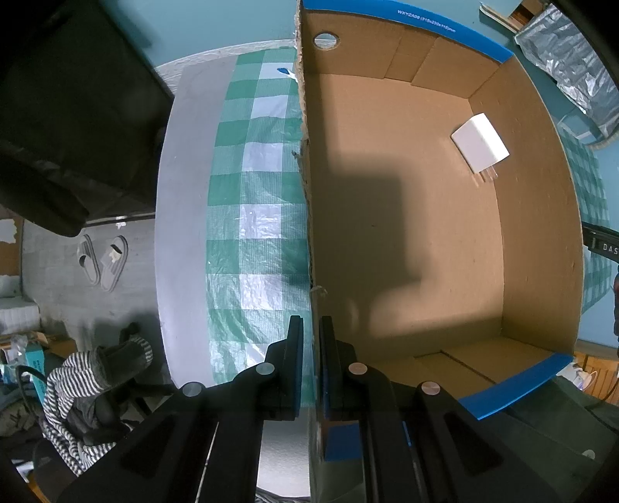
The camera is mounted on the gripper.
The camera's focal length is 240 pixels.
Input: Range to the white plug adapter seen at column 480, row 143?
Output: I'd estimate 16.7 cm.
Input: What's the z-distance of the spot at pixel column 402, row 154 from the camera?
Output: Depth: 19.8 cm.
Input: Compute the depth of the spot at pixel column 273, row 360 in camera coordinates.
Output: Approximately 8.7 cm.
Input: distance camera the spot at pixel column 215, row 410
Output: Depth: 6.3 cm.
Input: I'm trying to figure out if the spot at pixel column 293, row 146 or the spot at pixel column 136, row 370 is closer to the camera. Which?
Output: The closer one is the spot at pixel column 293, row 146.
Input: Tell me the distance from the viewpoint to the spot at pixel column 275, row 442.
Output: The camera is 18.7 cm from the spot at pixel column 275, row 442.
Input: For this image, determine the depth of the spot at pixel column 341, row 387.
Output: Somewhere near 7.3 cm.
